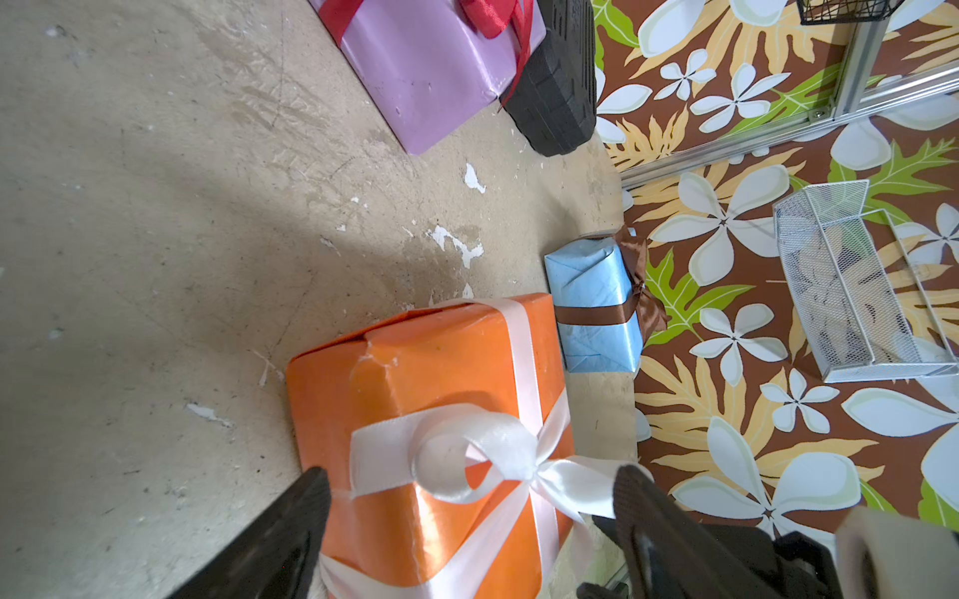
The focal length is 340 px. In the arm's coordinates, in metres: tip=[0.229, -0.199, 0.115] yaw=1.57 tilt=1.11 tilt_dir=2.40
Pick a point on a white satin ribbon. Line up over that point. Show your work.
White satin ribbon: pixel (421, 448)
Where the gripper would land: (433, 477)
Gap right in the picture ≈ -0.002 m
Gap up in the picture ≈ 0.008 m
Picture right, in the arm's axes = (cos(yaw), sin(yaw)) = (cos(1.57), sin(1.57)) = (0.001, 1.000)
Picture up, in the arm's axes = (-sin(yaw), cos(yaw)) = (-1.000, 0.001)
Move = gap right × picture right + gap up × picture up = -0.002 × (0.001, 1.000) + 0.008 × (-1.000, 0.001) = (-0.008, -0.002) m
New position = tip + move = (0.229, -0.199) + (-0.008, -0.002) = (0.221, -0.201) m
Distance to move = √((-0.008)² + (-0.002)²) = 0.008 m
Lined up already (within 0.02 m)? 0.008 < 0.02, so yes
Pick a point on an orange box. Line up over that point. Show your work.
Orange box: pixel (431, 358)
Where the gripper would land: (433, 477)
Gap right in the picture ≈ 0.005 m
Gap up in the picture ≈ 0.035 m
Picture right, in the arm's axes = (cos(yaw), sin(yaw)) = (cos(1.57), sin(1.57)) = (0.001, 1.000)
Picture up, in the arm's axes = (-sin(yaw), cos(yaw)) = (-1.000, 0.001)
Move = gap right × picture right + gap up × picture up = 0.005 × (0.001, 1.000) + 0.035 × (-1.000, 0.001) = (-0.035, 0.005) m
New position = tip + move = (0.229, -0.199) + (-0.035, 0.005) = (0.194, -0.194) m
Distance to move = √((-0.035)² + 0.005²) = 0.035 m
Lined up already (within 0.02 m)? 0.035 ≥ 0.02, so no
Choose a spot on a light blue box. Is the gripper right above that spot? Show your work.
Light blue box: pixel (587, 275)
Where the gripper would land: (433, 477)
Gap right in the picture ≈ 0.260 m
Gap up in the picture ≈ 0.134 m
Picture right, in the arm's axes = (cos(yaw), sin(yaw)) = (cos(1.57), sin(1.57)) = (0.001, 1.000)
Picture up, in the arm's axes = (-sin(yaw), cos(yaw)) = (-1.000, 0.001)
Move = gap right × picture right + gap up × picture up = 0.260 × (0.001, 1.000) + 0.134 × (-1.000, 0.001) = (-0.134, 0.260) m
New position = tip + move = (0.229, -0.199) + (-0.134, 0.260) = (0.095, 0.061) m
Distance to move = √((-0.134)² + 0.260²) = 0.292 m
Lined up (within 0.02 m)? 0.292 ≥ 0.02, so no
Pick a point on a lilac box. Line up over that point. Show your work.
Lilac box: pixel (427, 65)
Where the gripper would land: (433, 477)
Gap right in the picture ≈ 0.020 m
Gap up in the picture ≈ 0.186 m
Picture right, in the arm's axes = (cos(yaw), sin(yaw)) = (cos(1.57), sin(1.57)) = (0.001, 1.000)
Picture up, in the arm's axes = (-sin(yaw), cos(yaw)) = (-1.000, 0.001)
Move = gap right × picture right + gap up × picture up = 0.020 × (0.001, 1.000) + 0.186 × (-1.000, 0.001) = (-0.186, 0.020) m
New position = tip + move = (0.229, -0.199) + (-0.186, 0.020) = (0.043, -0.179) m
Distance to move = √((-0.186)² + 0.020²) = 0.187 m
Lined up already (within 0.02 m)? 0.187 ≥ 0.02, so no
